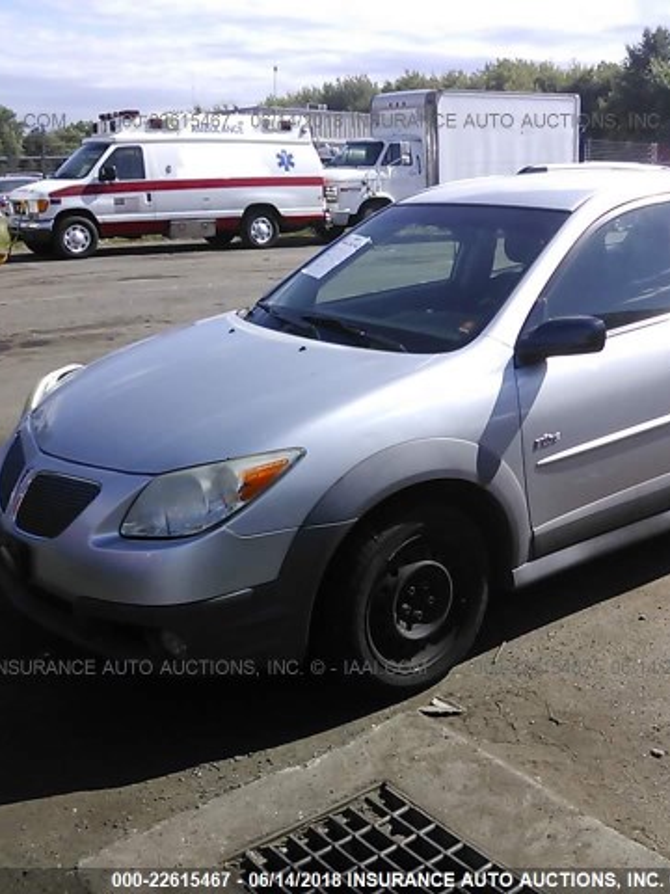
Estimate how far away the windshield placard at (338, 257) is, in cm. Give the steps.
Edges: (308, 276), (363, 236)
Real size ≈ 30.9 cm
Apparent size = √((363 - 308)² + (276 - 236)²) = 68 px
Focal length ≈ 1070 px
Depth = focal length · real size / apparent size = 1070 · 30.9 / 68 = 486.2 cm
